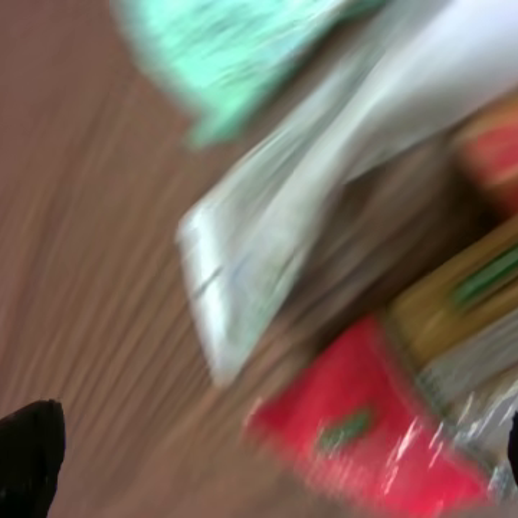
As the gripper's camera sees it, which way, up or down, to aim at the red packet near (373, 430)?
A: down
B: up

A

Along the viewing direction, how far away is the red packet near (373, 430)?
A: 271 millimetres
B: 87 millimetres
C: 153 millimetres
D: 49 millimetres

C

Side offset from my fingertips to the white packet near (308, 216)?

7 millimetres right

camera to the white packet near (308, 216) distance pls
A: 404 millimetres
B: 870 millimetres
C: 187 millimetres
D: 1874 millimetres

C

